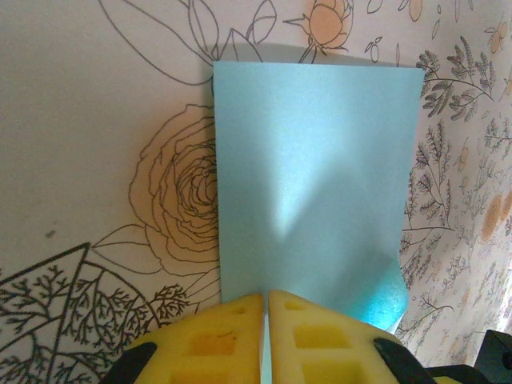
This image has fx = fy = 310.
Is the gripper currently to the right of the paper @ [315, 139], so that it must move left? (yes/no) no
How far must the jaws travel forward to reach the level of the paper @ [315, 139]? 16 mm
